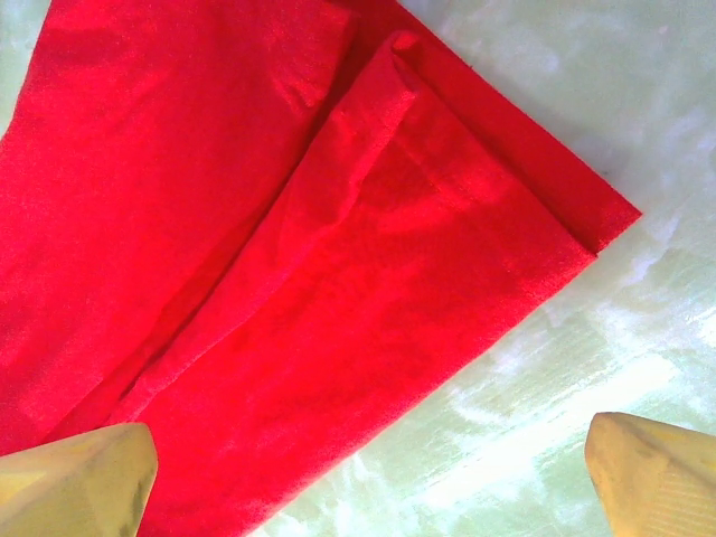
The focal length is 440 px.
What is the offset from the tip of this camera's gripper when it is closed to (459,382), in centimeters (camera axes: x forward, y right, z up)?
(6.7, 3.4, -0.5)

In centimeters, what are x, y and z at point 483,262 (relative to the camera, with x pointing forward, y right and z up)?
(14.1, 4.0, 0.2)

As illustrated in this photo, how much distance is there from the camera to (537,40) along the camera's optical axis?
0.123m

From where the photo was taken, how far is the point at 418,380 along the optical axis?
0.526 ft

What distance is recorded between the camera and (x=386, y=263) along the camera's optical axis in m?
0.156

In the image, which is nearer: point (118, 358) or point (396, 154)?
point (396, 154)

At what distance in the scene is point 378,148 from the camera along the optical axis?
0.141 m

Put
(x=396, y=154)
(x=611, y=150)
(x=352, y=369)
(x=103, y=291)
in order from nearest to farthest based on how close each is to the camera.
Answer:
(x=611, y=150), (x=396, y=154), (x=352, y=369), (x=103, y=291)

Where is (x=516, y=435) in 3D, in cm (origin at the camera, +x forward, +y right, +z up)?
(15.6, 5.6, -6.0)

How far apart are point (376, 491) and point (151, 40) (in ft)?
0.688

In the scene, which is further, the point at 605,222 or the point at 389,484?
the point at 389,484

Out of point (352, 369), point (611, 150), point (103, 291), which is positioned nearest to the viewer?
point (611, 150)

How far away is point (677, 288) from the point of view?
12.5cm

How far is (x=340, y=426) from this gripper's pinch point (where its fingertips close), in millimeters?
93

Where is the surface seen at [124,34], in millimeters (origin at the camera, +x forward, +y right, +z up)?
(178, -97, 97)

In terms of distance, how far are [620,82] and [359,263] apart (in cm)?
9.7

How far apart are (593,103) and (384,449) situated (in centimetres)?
14.6

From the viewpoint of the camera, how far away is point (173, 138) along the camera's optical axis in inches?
7.15

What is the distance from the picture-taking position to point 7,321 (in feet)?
0.883

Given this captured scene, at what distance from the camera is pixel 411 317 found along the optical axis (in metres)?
0.156

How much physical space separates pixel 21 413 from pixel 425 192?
0.996 feet

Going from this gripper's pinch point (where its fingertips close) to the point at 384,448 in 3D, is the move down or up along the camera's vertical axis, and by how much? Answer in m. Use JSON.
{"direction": "down", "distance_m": 0.038}

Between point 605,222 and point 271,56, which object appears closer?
point 605,222

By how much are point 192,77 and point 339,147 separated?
0.073 meters

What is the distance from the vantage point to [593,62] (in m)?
0.119

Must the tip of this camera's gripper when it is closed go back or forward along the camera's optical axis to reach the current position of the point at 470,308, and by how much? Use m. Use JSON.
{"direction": "forward", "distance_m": 0.054}

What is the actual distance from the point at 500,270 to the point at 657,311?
0.152 feet
